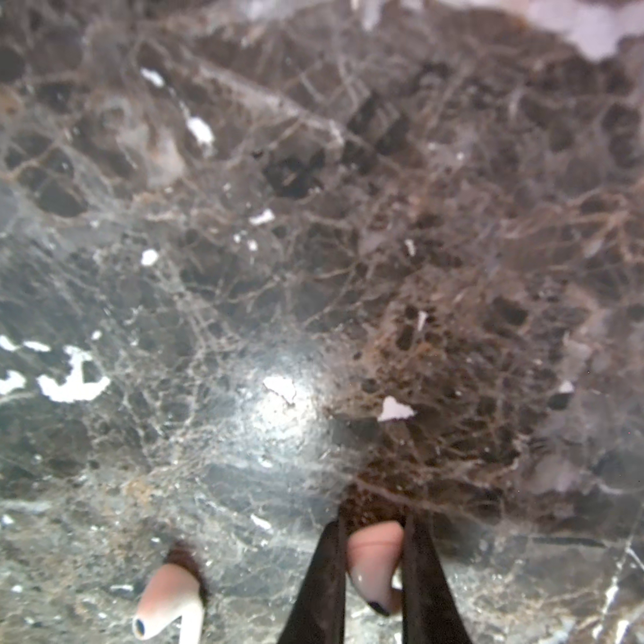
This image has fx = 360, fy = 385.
Cropping in from just one edge, from which edge, top or bottom, would the glossy pinkish earbud seen at column 375, row 544 survive longer than the marble seen at column 211, row 226?

top

In a horizontally flipped copy of this photo, is the glossy pinkish earbud seen at column 375, row 544 to the right or left of the marble seen at column 211, row 226?

left

If the marble seen at column 211, row 226 is handed over to where the glossy pinkish earbud seen at column 375, row 544 sits, which way does it travel in the image, right or left?

right

